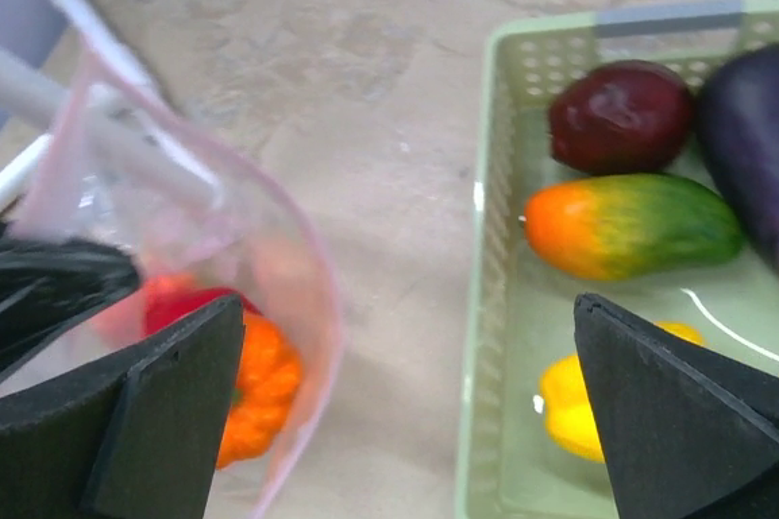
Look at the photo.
- Suppose something hits the purple eggplant on the side next to the yellow pepper @ x=570, y=421. Does the purple eggplant move left or right in the image?
- right
- If a cursor moved straight across the picture from left to right, would it pass the yellow pepper @ x=570, y=421 before the purple eggplant?
- yes
- If the picture were flipped upside down, would the yellow pepper @ x=570, y=421 be above the purple eggplant?
- yes
- To keep clear of the dark red fruit @ x=621, y=113, which way should the gripper head, right or left, from the camera's view?
- left
